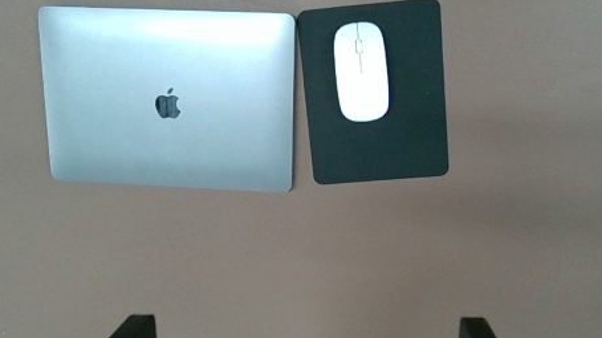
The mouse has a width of 0.06 m.
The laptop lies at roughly 0.61 m from the camera.
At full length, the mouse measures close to 0.11 m.
